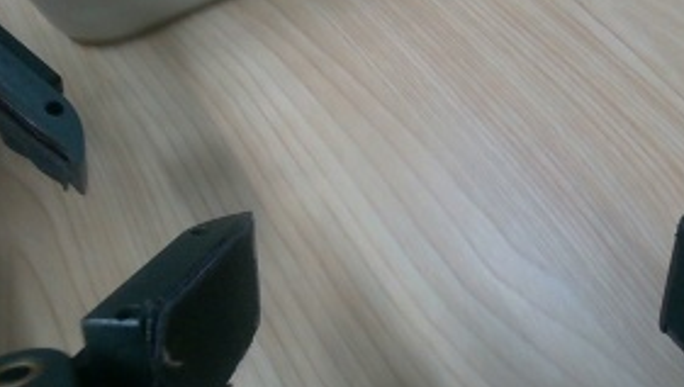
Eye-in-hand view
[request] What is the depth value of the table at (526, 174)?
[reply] About 15.9 centimeters from the camera.
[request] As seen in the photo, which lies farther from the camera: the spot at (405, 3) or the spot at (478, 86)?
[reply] The spot at (405, 3) is deeper.
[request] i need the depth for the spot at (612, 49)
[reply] It's 18.2 centimeters away.
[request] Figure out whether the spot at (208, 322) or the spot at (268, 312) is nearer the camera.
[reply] That would be the spot at (208, 322).
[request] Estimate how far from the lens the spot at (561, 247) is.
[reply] It's 14.3 centimeters away.
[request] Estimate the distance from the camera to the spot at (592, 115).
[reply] About 16.7 centimeters from the camera.
